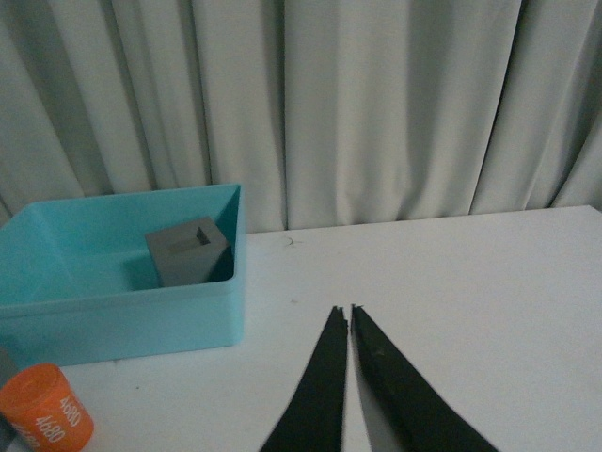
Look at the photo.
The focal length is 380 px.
In this picture, the orange cylinder at pixel (40, 405) is left of the gripper or right?
Answer:
Left
Is the gripper to the left of the square-recess gray cube at pixel (191, 253) in the image? (yes/no)
Answer:
No
what's the forward distance to the square-recess gray cube at pixel (191, 253) from the fingertips along the gripper's axis
Measure in m.
Answer:
Approx. 0.301 m
